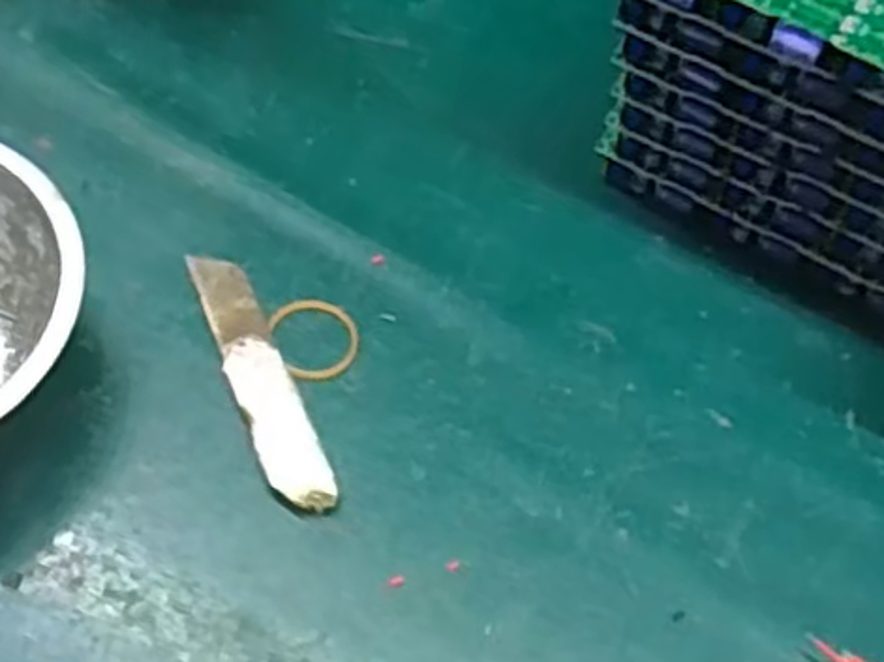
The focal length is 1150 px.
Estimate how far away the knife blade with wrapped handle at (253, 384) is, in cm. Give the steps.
Endpoints: (206, 257), (315, 514)
Real span: about 8.9 cm
Span in pixels = sqrt((315 - 206)^2 + (514 - 257)^2) = 279 px
Distance = focal length * real span / span in pixels = 1150 * 8.9 / 279 = 36.7 cm
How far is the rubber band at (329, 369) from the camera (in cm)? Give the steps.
Endpoints: (271, 332), (359, 332)
Real span: about 2.9 cm
Span in pixels = 359 - 271 = 88 px
Distance = focal length * real span / span in pixels = 1150 * 2.9 / 88 = 37.9 cm
